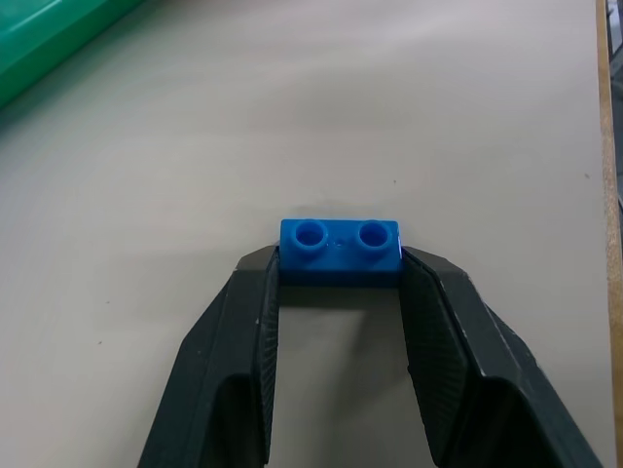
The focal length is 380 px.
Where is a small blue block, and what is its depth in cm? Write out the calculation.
Location: (341, 252)
Edges: (279, 253), (401, 253)
Size in pixels = 401 - 279 = 122 px
True size ≈ 3.2 cm
Distance = focal length · true size / size in pixels = 380 · 3.2 / 122 = 10.0 cm
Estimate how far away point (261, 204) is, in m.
0.116
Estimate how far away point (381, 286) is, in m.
0.098
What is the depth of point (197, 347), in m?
0.065
